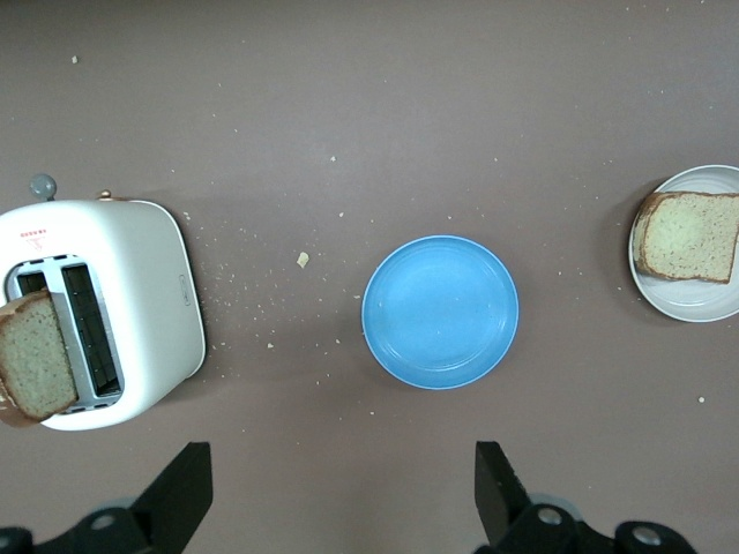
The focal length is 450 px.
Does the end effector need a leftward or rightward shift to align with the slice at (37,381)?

left

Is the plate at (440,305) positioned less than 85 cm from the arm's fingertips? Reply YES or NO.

YES

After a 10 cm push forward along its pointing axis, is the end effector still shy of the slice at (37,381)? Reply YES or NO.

YES

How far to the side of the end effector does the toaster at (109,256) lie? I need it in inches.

left: 9.2 in

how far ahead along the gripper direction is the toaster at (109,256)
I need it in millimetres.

252 mm

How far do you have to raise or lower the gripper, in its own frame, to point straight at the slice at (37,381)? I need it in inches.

down: 1.7 in

